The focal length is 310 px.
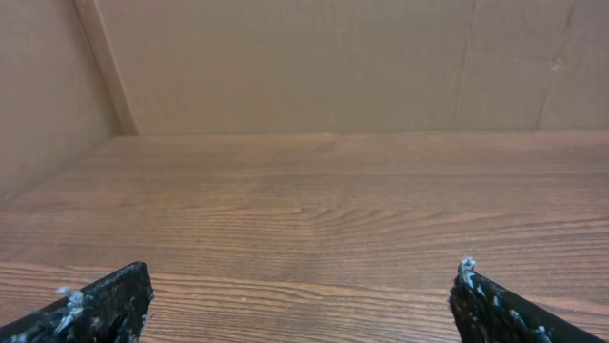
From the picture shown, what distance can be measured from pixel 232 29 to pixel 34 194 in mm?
442

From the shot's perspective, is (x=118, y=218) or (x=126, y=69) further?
(x=126, y=69)

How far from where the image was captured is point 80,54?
0.628m

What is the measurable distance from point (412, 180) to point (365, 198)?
84mm

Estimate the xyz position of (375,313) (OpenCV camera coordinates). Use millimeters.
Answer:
(62, 125, 272)

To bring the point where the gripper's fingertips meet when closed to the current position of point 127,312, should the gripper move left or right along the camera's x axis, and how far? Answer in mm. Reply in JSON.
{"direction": "left", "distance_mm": 48}

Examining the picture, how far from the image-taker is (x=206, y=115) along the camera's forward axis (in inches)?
26.08

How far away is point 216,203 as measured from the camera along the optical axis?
443 millimetres

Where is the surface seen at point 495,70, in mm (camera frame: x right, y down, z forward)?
(329, -175, 531)

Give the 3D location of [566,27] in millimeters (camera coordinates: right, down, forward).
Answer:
(414, -229, 485)

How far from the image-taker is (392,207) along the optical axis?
0.401 meters

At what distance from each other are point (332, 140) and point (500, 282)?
37.3cm

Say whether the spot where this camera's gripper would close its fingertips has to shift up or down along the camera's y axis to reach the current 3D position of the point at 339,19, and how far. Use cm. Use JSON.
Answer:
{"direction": "up", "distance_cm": 29.6}

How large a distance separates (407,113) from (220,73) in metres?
0.374

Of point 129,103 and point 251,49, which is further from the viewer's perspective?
point 129,103

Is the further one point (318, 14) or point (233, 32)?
point (233, 32)

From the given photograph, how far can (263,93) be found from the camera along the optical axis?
618 millimetres

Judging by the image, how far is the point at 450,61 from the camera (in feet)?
1.757

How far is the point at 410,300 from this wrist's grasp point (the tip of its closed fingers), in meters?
0.225

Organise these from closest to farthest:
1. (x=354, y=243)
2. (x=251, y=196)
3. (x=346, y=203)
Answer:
1. (x=354, y=243)
2. (x=346, y=203)
3. (x=251, y=196)

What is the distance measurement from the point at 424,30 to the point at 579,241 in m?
0.379

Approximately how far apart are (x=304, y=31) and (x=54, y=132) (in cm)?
50.8

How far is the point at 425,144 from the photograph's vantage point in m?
0.549

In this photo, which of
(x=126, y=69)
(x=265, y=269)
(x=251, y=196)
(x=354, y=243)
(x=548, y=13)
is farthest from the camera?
(x=126, y=69)

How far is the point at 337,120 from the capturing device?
62.0 cm

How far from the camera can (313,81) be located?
23.24 inches

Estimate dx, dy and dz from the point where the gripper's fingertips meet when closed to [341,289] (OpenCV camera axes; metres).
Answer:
(0.035, 0.079, 0.202)
